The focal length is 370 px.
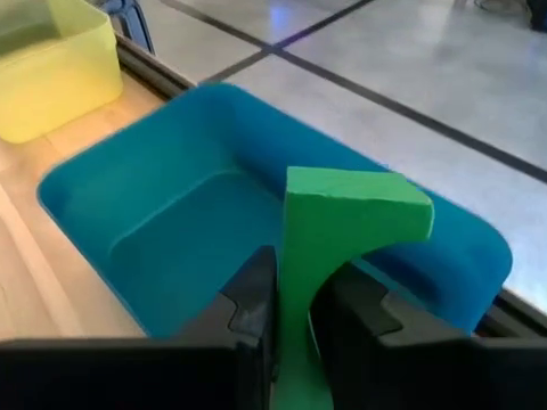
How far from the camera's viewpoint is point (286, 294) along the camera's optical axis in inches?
3.27

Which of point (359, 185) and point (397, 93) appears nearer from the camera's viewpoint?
point (359, 185)

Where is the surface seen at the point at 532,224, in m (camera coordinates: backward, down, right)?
(-1.307, 0.068, 0.883)

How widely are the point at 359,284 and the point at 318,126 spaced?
160.5 centimetres

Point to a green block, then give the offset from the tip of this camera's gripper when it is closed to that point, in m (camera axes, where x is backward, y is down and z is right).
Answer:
(350, 232), offset (0.031, -0.012, 0.012)

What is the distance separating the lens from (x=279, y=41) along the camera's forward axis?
2.119 m

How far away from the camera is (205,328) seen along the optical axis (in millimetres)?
60

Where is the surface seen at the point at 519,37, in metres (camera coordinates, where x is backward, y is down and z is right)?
(-2.125, -0.938, 1.367)

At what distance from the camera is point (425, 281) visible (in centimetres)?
18.8

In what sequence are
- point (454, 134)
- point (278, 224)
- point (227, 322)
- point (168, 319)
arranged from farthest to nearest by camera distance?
1. point (454, 134)
2. point (278, 224)
3. point (168, 319)
4. point (227, 322)

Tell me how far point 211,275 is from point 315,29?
2.303 metres

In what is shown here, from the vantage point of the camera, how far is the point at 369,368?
0.207ft

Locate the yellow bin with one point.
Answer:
(17, 63)

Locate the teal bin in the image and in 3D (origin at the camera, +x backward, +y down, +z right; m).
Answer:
[161, 216], at (-0.240, 0.008, -0.074)

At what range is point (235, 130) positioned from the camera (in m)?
0.229

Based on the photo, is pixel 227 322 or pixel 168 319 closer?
pixel 227 322

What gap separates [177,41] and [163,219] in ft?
7.263

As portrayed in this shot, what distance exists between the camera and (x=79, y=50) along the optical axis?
11.01 inches

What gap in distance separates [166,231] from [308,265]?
0.170m

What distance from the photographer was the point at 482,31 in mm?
2169
